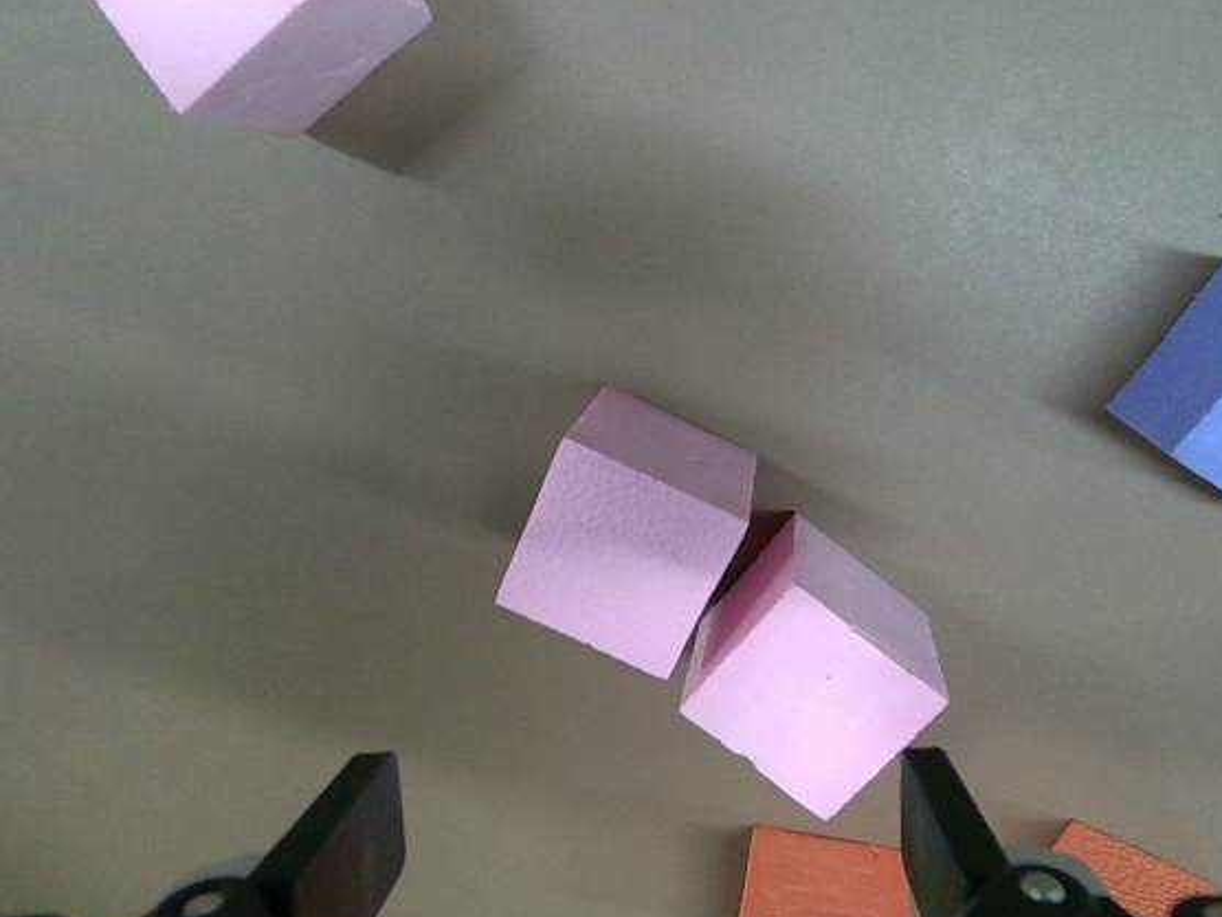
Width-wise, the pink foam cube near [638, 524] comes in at 5.8 cm.
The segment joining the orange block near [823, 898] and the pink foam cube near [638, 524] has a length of 17.1 cm.
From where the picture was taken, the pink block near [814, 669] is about 25.8 cm away.
